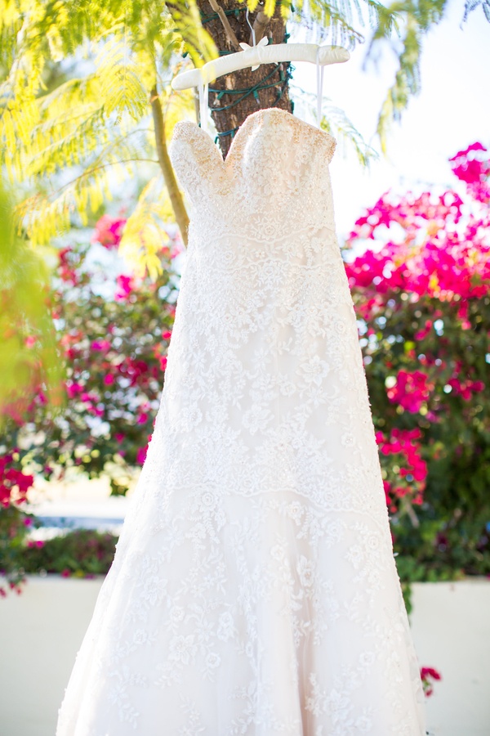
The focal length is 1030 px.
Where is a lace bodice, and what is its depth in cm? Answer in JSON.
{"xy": [256, 177], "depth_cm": 243.9}
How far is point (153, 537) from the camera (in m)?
2.33
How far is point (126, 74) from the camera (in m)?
2.60
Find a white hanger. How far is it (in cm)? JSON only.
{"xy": [255, 62], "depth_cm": 245.8}
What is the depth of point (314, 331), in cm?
236.1
